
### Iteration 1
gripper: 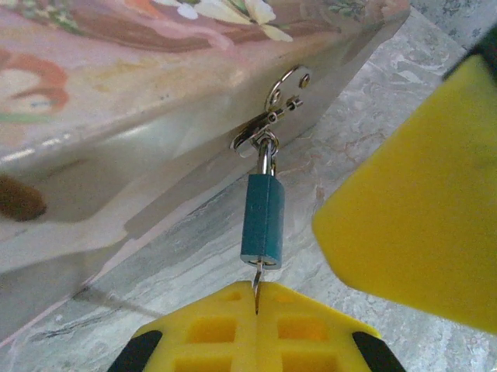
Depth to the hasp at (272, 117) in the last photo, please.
91 mm
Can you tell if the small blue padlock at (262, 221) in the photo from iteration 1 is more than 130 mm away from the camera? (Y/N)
N

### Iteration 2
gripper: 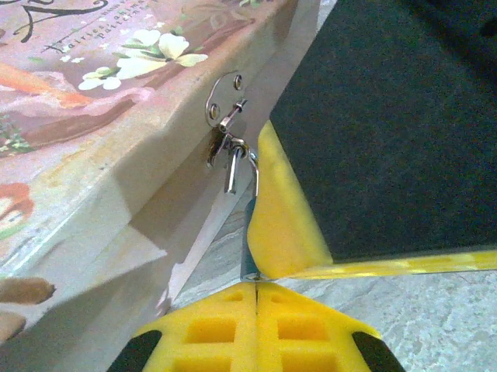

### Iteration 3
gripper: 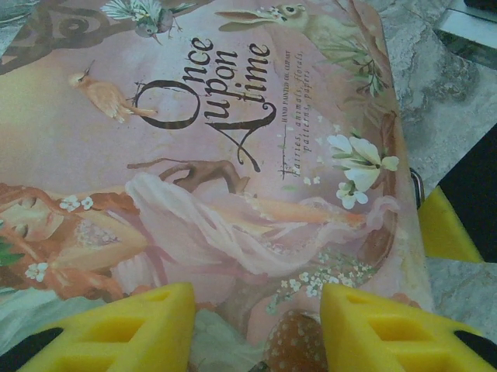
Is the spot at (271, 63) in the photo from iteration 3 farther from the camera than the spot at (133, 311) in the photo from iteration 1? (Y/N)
Y
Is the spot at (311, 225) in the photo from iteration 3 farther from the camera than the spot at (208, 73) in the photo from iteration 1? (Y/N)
Y
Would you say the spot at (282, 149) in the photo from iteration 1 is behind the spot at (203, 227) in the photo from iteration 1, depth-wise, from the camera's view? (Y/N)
Y
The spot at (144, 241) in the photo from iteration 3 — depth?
101 mm
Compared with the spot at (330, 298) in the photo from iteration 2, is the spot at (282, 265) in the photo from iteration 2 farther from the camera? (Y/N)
N
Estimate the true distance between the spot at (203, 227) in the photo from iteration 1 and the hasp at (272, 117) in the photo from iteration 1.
68 mm
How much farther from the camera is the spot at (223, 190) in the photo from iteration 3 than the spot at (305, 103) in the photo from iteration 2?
54 mm
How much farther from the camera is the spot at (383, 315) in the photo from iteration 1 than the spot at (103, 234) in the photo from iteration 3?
52 mm
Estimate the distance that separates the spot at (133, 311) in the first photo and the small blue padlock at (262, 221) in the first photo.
65 mm
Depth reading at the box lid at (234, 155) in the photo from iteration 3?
122 mm
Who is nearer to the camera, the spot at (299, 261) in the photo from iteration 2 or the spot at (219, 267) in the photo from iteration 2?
the spot at (299, 261) in the photo from iteration 2
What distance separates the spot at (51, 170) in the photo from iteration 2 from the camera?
62 mm
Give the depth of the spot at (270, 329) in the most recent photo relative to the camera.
96 mm
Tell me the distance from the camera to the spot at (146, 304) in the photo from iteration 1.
113 mm
